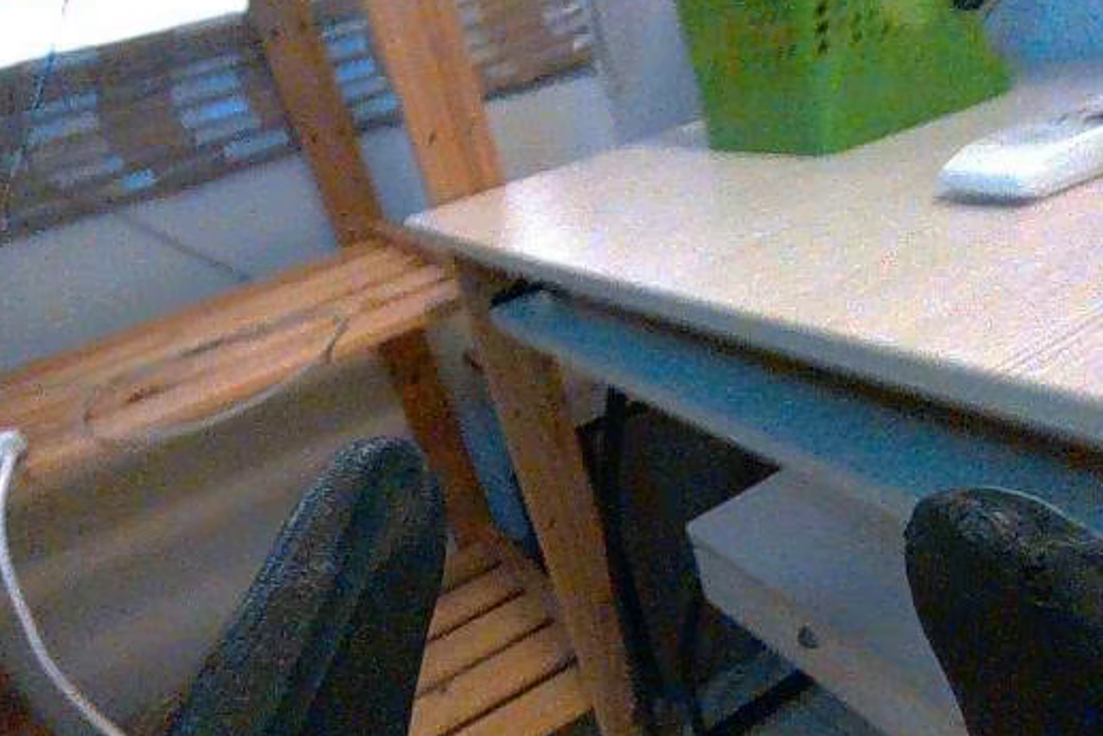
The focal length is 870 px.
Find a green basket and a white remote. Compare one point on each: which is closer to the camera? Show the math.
Green basket: at (833, 37), depth ≈ 48.8 cm
White remote: at (1059, 146), depth ≈ 34.5 cm
Comparison: 34.5 < 48.8
Answer: white remote
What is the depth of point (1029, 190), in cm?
34.0
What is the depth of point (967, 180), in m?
0.36
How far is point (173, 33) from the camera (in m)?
0.94
